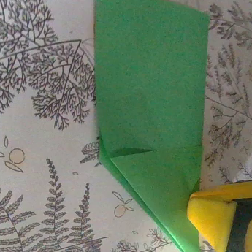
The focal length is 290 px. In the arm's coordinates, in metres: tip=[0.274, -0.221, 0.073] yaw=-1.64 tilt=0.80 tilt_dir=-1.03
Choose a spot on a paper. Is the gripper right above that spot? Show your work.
Paper: at (151, 96)
Where the gripper would land: (37, 201)
Gap right in the picture ≈ 0.079 m
Gap up in the picture ≈ 0.056 m
Picture right, in the arm's axes = (cos(yaw), sin(yaw)) = (cos(-1.64), sin(-1.64)) = (-0.069, -0.998)
Picture up, in the arm's axes = (-sin(yaw), cos(yaw)) = (0.998, -0.069)
Move = gap right * picture right + gap up * picture up = 0.079 * (-0.069, -0.998) + 0.056 * (0.998, -0.069) = (0.050, -0.083) m
Goal = tip + move = (0.274, -0.221) + (0.050, -0.083) = (0.324, -0.304) m
Length of the move = sqrt(0.050^2 + (-0.083)^2) = 0.097 m
Lined up (within 0.02 m)? 0.097 >= 0.02, so no
